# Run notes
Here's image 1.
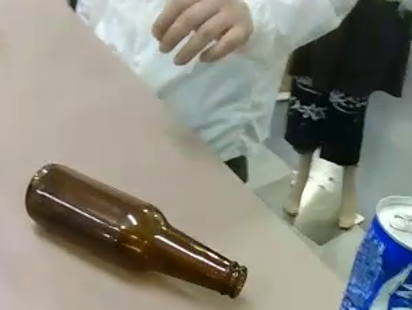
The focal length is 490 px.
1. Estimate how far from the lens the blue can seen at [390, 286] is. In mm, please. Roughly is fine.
Depth: 267 mm.
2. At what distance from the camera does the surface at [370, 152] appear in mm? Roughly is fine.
Looks like 2376 mm.
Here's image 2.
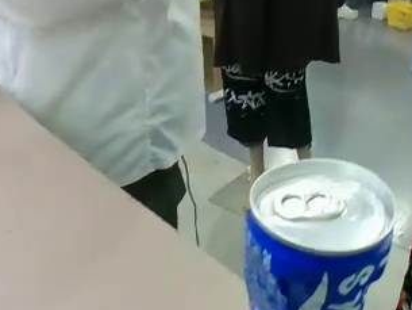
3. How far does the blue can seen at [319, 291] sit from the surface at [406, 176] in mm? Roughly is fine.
I'd say 1951 mm.
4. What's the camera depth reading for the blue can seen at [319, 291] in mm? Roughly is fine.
I'd estimate 155 mm.
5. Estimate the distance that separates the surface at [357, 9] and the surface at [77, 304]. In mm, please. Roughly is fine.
Looks like 4573 mm.
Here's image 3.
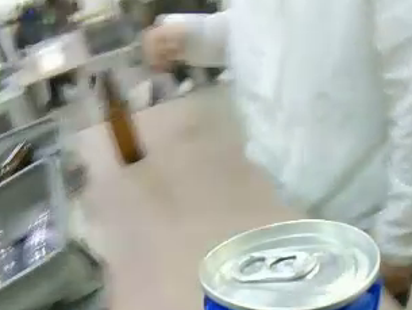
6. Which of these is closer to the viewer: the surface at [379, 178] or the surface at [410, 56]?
Looks like the surface at [410, 56].
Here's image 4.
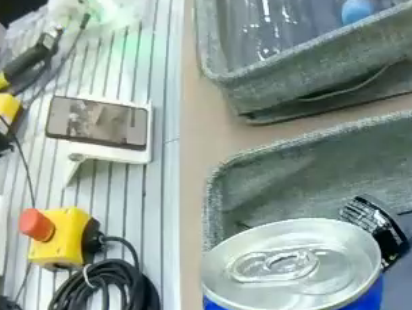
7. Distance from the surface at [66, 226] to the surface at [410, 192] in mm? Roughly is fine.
Somewhere around 451 mm.
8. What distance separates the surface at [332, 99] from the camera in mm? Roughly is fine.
About 446 mm.
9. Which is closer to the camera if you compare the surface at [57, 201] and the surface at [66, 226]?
Pretty sure it's the surface at [66, 226].
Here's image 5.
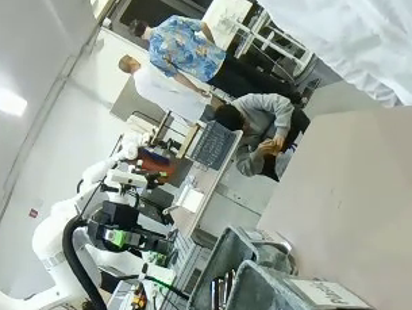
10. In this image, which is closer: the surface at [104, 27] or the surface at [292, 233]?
The closer one is the surface at [292, 233].
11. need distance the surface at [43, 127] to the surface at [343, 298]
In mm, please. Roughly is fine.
Estimated: 5609 mm.
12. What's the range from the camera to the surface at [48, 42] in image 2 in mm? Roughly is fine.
Depth: 635 mm.
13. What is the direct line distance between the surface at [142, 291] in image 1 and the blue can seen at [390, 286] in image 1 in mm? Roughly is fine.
Best guess: 189 mm.
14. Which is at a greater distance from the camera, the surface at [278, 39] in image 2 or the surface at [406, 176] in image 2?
The surface at [406, 176] in image 2 is the more distant one.
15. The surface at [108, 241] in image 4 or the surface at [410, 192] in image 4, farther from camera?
That would be the surface at [108, 241] in image 4.
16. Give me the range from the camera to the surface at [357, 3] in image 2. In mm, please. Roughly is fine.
Maybe 4536 mm.
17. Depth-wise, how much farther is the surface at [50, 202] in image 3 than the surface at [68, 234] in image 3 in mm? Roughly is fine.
My estimate is 225 mm.
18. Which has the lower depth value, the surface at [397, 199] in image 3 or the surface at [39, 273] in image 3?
The surface at [39, 273] in image 3, I think.
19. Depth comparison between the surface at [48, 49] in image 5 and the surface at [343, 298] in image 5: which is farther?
That would be the surface at [48, 49] in image 5.
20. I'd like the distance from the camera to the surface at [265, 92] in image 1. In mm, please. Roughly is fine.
It's roughly 793 mm from the lens.
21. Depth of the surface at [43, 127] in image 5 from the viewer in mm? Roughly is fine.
It's about 5722 mm away.
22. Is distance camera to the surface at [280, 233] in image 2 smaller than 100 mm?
no
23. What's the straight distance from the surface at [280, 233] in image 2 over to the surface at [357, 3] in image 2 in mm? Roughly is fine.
roughly 4869 mm
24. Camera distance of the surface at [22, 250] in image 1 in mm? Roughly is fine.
387 mm or so.
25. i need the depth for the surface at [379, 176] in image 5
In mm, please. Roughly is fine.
About 696 mm from the camera.
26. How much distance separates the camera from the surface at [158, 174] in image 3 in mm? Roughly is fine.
Close to 919 mm.
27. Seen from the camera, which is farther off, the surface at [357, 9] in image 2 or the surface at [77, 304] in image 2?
That would be the surface at [357, 9] in image 2.
